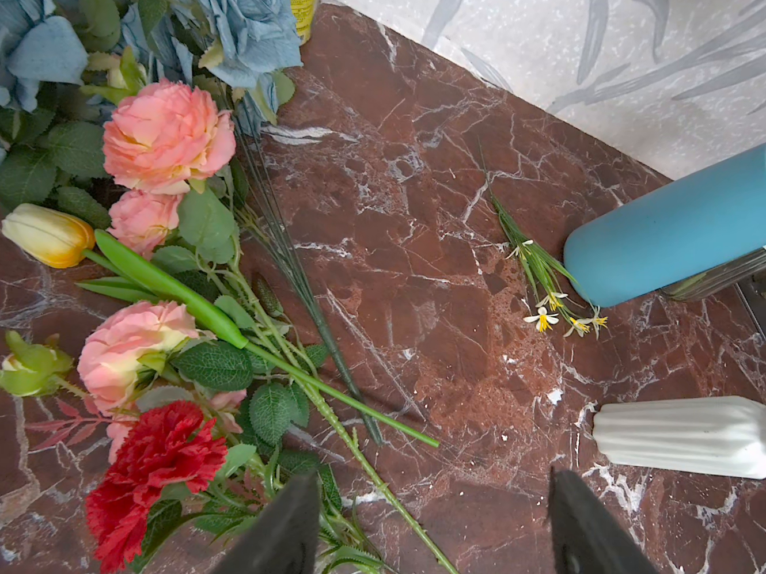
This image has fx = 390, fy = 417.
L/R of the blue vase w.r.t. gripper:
right
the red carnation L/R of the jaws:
left
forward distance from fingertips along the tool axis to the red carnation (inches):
2.7
